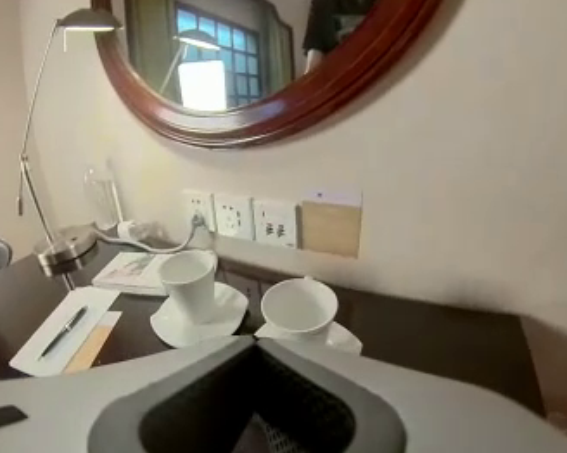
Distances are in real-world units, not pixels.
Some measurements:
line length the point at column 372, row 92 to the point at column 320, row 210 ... 20.1 cm
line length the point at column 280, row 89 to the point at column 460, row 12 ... 26.9 cm
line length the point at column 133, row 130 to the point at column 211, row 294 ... 46.9 cm
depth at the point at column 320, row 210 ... 43.5 cm
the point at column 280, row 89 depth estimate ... 35.8 cm
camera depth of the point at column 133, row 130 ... 55.6 cm
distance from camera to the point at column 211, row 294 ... 37.1 cm
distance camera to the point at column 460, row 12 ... 23.4 cm
